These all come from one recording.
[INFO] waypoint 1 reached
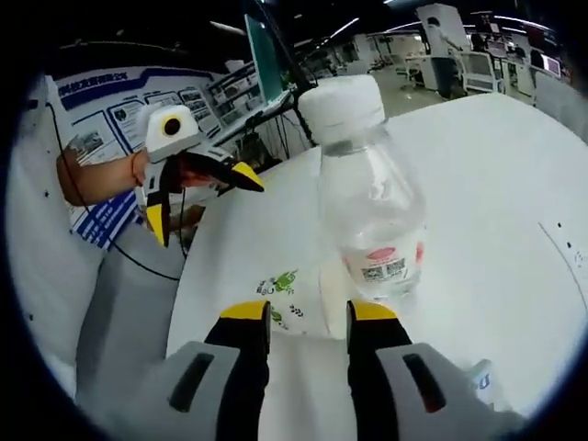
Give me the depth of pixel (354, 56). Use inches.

146.8 inches

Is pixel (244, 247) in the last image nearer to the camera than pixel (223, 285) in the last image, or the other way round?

Pixel (223, 285) in the last image

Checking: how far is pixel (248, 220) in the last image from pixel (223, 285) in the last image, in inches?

5.5 inches

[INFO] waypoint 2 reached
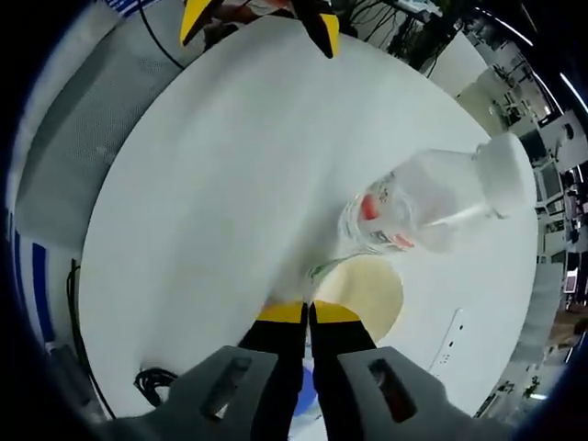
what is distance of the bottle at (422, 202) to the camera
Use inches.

3.1 inches

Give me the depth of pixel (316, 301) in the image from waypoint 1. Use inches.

5.0 inches

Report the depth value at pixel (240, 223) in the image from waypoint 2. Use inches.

7.4 inches

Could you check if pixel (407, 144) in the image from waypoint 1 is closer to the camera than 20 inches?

Yes

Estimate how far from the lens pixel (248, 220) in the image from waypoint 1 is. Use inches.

14.3 inches

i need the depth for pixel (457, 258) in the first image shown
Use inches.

5.8 inches

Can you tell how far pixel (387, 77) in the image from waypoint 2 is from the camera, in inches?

10.6 inches

